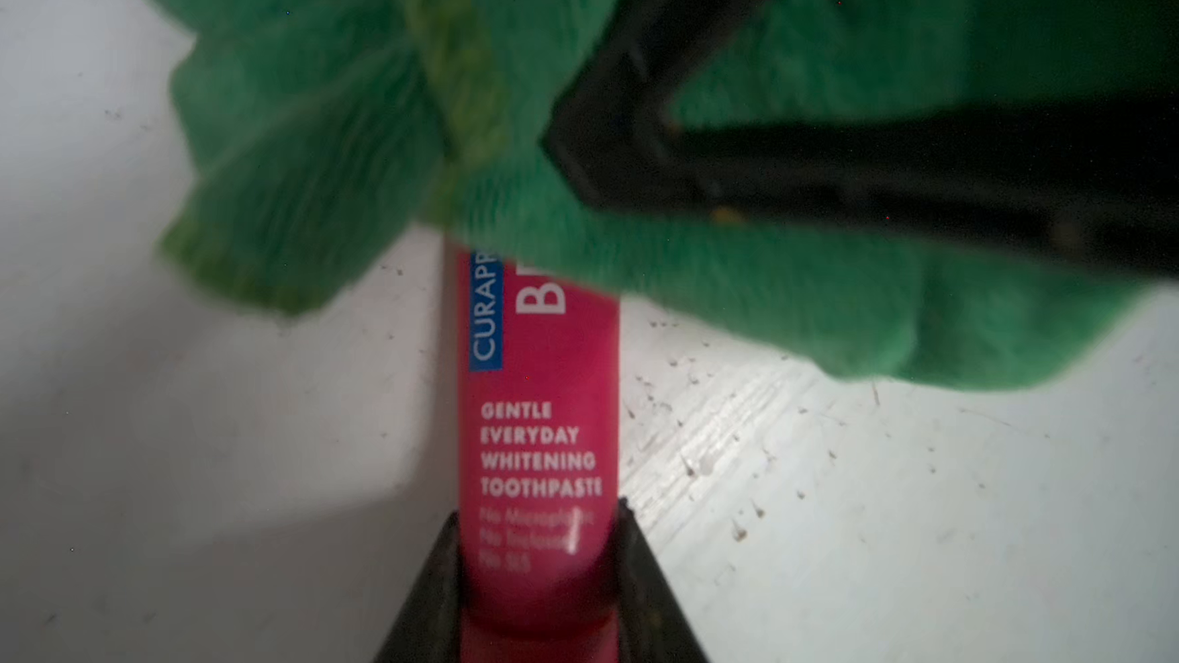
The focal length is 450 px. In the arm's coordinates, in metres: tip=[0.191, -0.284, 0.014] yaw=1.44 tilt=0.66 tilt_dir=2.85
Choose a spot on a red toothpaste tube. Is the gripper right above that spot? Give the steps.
Red toothpaste tube: pixel (538, 422)
Spot straight below the gripper: (532, 528)
Gap right in the image ≈ -0.001 m
Gap up in the image ≈ 0.022 m
Image right, in the arm's axes = (cos(yaw), sin(yaw)) = (cos(1.44), sin(1.44)) = (0.130, 0.991)
Image up, in the arm's axes = (-sin(yaw), cos(yaw)) = (-0.991, 0.130)
Move = gap right * image right + gap up * image up = -0.001 * (0.130, 0.991) + 0.022 * (-0.991, 0.130) = (-0.022, 0.002) m
New position = tip + move = (0.191, -0.284) + (-0.022, 0.002) = (0.169, -0.282) m
Distance to move = sqrt((-0.022)^2 + 0.002^2) = 0.022 m
Lined up (within 0.02 m)? 0.022 >= 0.02, so no
